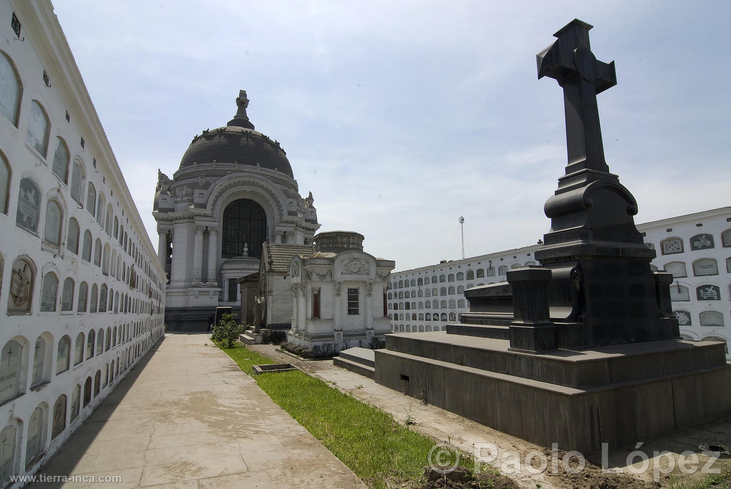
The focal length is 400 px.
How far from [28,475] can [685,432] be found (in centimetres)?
705

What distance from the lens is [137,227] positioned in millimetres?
11711

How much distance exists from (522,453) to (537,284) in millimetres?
2055

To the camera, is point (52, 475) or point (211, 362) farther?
point (211, 362)

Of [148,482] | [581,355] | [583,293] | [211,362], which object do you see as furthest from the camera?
[211,362]

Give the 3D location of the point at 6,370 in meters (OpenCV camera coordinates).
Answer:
(-2.99, 1.05, 3.30)

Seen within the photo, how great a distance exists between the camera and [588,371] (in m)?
4.40

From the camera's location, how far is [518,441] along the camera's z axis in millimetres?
4703

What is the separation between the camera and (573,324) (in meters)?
5.21

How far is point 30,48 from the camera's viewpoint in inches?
142

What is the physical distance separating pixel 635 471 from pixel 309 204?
154 ft

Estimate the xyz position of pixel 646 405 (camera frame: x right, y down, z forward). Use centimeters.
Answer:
(326, 186, 458)

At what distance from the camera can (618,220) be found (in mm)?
6156

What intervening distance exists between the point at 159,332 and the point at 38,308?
23329 millimetres

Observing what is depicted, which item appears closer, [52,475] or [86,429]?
[52,475]

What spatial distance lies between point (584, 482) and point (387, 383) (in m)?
4.87

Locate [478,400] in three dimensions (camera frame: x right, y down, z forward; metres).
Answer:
(1.56, 2.15, 5.48)

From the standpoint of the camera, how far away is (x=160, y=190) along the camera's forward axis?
40625 millimetres

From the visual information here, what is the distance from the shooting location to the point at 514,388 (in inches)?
192

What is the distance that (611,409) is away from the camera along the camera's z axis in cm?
433

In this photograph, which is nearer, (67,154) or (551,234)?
(67,154)

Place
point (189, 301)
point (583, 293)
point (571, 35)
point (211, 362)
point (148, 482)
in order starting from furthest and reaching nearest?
point (189, 301) > point (211, 362) > point (571, 35) > point (583, 293) > point (148, 482)

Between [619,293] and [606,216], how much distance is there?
119cm
